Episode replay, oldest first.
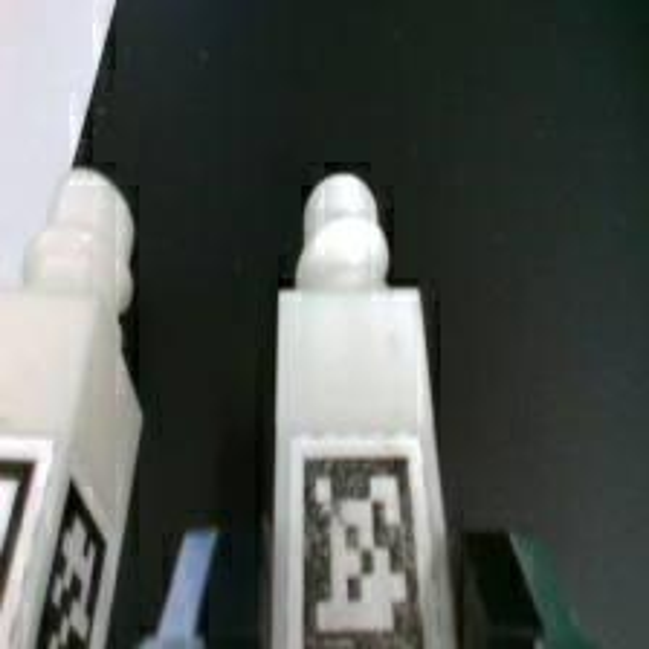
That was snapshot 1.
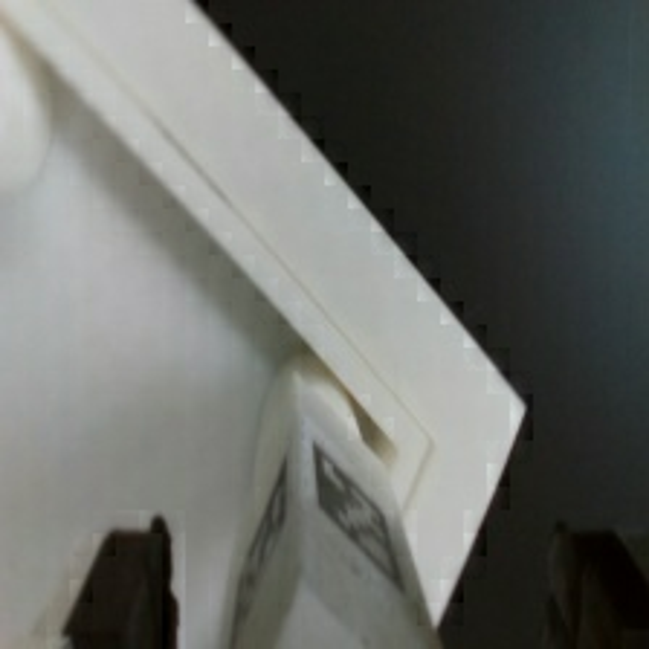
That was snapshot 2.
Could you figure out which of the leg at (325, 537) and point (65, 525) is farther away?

Point (65, 525)

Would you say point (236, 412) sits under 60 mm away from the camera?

Nope

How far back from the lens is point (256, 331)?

152 mm

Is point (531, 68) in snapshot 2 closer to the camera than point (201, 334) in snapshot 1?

Nope

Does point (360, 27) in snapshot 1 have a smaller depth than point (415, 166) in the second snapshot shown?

Nope

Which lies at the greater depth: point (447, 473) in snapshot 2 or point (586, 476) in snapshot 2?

Point (586, 476) in snapshot 2

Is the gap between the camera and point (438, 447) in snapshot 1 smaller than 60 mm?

Nope

